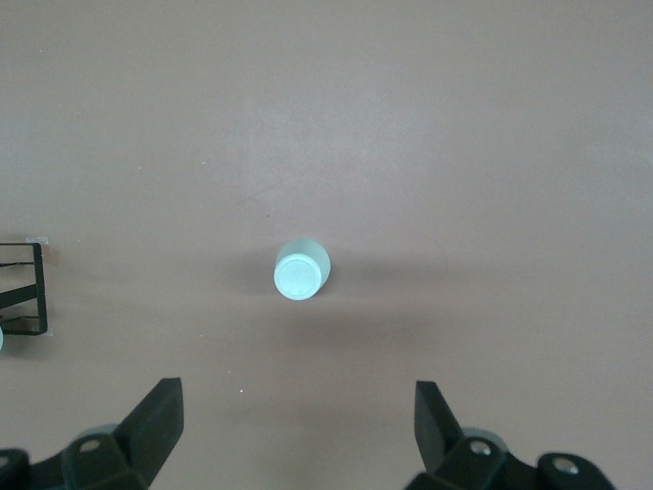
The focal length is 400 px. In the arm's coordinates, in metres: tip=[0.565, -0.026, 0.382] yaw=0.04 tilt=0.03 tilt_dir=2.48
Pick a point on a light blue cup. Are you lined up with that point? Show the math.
Light blue cup: pixel (302, 270)
Where the gripper would land: (324, 270)
Offset right in the picture ≈ -0.025 m
Offset up in the picture ≈ 0.005 m
Picture right, in the arm's axes = (cos(yaw), sin(yaw)) = (cos(0.04), sin(0.04)) = (0.999, 0.040)
Picture up, in the arm's axes = (-sin(yaw), cos(yaw)) = (-0.040, 0.999)
Move = offset right * picture right + offset up * picture up = -0.025 * (0.999, 0.040) + 0.005 * (-0.040, 0.999) = (-0.025, 0.004) m
New position = tip + move = (0.565, -0.026) + (-0.025, 0.004) = (0.540, -0.022) m
Distance to move = sqrt((-0.025)^2 + 0.004^2) = 0.025 m
Lined up (within 0.02 m)? 0.025 >= 0.02, so no
